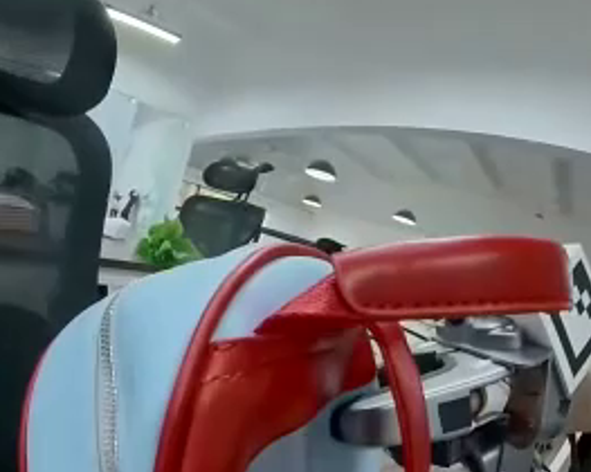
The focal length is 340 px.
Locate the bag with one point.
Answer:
[167, 407]

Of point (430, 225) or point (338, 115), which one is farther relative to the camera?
point (430, 225)

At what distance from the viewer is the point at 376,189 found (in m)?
7.233

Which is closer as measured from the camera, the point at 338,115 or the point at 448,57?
the point at 448,57

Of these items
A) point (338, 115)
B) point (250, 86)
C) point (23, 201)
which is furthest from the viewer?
point (250, 86)

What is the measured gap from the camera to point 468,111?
281.8 centimetres

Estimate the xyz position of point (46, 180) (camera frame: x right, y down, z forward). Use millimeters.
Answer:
(-278, -80, 331)

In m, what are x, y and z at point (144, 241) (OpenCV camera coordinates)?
(-0.389, 0.002, 0.839)

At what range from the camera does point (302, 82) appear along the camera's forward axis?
160.65 inches

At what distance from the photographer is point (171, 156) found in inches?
220.02

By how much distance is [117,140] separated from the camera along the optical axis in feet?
15.122

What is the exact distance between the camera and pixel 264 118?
4.429 metres

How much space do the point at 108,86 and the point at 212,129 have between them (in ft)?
16.823

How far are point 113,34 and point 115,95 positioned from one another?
5110 mm

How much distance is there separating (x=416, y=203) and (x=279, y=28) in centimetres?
411.1

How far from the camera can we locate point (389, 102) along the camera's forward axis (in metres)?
3.300

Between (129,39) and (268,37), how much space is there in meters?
1.908

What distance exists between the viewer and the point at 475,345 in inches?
8.32
